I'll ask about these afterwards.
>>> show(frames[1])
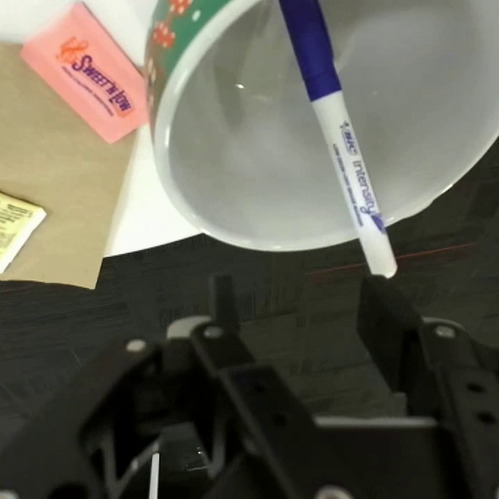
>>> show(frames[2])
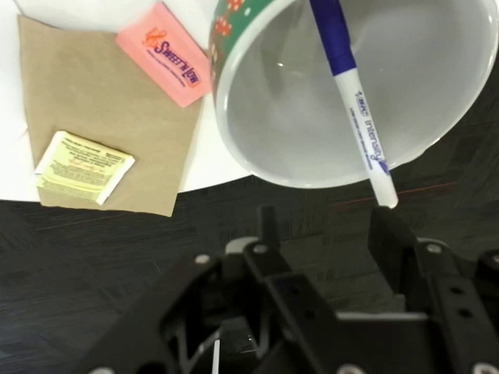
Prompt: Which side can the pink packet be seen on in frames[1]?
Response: left

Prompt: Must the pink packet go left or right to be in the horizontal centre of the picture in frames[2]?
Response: right

